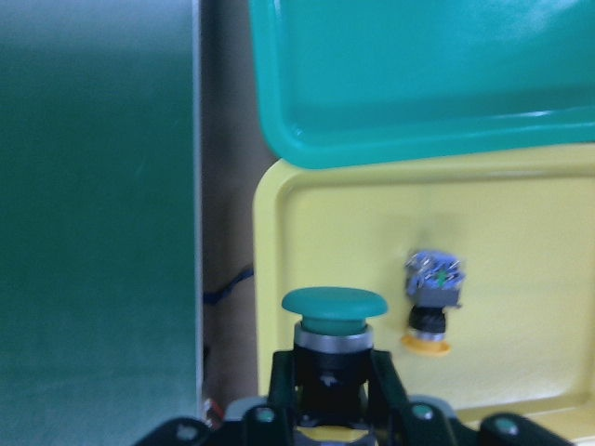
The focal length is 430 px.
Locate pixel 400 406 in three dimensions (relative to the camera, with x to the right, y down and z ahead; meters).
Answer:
(0.027, 0.051, 0.118)

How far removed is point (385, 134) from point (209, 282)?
16.9 centimetres

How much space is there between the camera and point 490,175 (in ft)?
1.12

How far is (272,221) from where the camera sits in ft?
0.96

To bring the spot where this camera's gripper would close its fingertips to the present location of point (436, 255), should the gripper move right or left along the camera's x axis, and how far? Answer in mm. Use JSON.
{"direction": "right", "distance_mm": 90}

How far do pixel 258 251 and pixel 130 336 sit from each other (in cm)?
9.5

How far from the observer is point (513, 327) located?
1.213 ft

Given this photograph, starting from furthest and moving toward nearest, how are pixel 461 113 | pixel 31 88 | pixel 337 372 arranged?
pixel 461 113 → pixel 31 88 → pixel 337 372

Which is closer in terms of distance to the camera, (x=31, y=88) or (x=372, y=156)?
(x=31, y=88)

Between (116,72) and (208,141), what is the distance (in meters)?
0.09

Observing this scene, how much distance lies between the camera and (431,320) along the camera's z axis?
12.82 inches

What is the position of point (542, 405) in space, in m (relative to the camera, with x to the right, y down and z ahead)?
(0.218, 0.169, 0.388)

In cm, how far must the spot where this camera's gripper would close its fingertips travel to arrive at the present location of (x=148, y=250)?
13.3

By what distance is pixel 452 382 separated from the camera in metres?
0.37

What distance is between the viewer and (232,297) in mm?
328

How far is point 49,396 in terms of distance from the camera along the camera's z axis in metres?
0.25

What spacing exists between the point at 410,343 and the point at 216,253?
0.17 meters

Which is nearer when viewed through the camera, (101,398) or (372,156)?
(101,398)

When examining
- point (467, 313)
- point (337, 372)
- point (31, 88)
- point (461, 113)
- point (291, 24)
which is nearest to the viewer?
point (337, 372)

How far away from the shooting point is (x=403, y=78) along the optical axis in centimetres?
31.7

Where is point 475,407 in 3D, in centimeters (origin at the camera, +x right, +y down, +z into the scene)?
(15.2, 16.5, 37.8)

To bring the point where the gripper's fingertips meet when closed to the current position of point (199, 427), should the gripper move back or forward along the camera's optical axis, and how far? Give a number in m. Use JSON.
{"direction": "back", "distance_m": 0.054}

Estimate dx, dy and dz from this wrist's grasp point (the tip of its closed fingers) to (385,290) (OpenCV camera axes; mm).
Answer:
(55, -4, 186)

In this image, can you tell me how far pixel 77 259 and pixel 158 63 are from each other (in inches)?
4.51

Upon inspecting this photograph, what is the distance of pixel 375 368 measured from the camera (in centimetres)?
14.3

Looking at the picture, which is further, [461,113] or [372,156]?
[461,113]

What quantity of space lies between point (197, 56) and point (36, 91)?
3.27 inches
